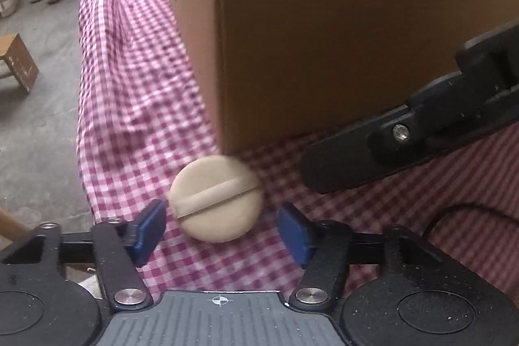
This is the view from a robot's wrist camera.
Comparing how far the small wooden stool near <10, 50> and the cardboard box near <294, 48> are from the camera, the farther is the small wooden stool.
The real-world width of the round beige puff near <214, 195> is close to 4 cm.
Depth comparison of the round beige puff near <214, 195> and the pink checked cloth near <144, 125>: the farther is the pink checked cloth.
